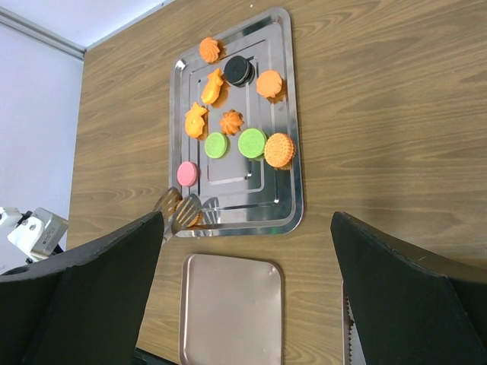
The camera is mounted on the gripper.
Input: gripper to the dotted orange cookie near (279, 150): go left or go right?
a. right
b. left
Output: a. right
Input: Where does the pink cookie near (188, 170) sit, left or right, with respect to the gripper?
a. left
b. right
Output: a. left
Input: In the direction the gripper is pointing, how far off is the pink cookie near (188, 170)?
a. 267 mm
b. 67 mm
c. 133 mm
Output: a. 267 mm
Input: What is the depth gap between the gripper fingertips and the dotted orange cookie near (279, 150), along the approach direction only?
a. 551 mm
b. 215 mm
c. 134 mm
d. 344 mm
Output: b. 215 mm
